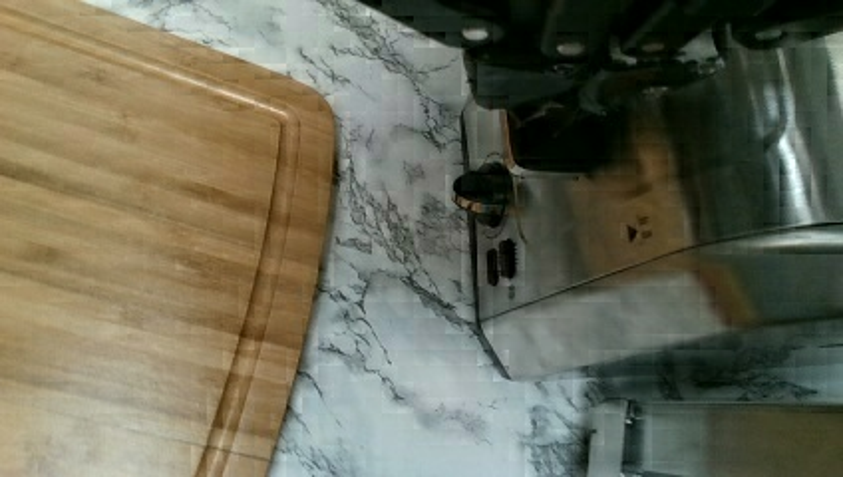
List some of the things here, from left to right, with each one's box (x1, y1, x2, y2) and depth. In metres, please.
wooden cutting board: [0, 0, 334, 477]; 0.262 m
metallic silver box: [463, 36, 843, 380]; 0.160 m

